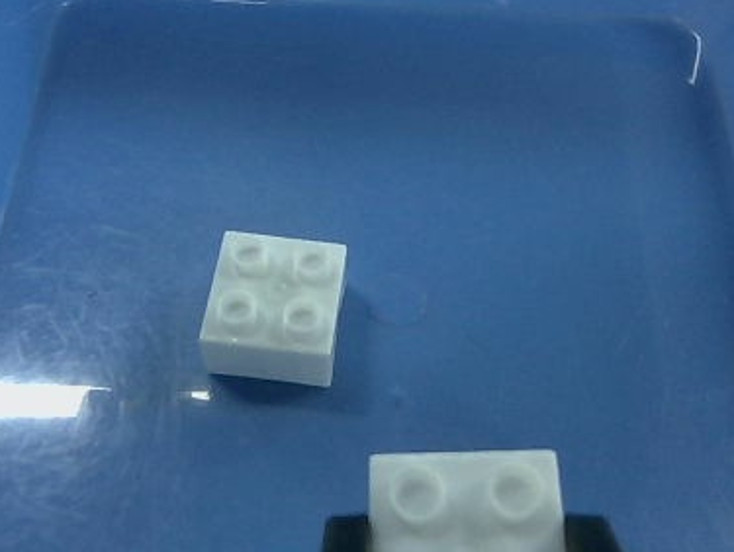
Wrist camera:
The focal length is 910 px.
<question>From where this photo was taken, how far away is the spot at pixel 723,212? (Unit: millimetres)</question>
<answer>Depth: 272 mm.</answer>
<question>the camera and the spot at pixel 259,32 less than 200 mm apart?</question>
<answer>nope</answer>
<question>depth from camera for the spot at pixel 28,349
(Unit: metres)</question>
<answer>Somewhere near 0.240 m.</answer>
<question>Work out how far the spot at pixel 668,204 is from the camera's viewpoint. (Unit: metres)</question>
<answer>Depth: 0.272 m.</answer>
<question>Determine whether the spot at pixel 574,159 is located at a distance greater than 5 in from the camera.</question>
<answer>yep</answer>
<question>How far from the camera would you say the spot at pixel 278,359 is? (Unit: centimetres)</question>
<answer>22.5 cm.</answer>
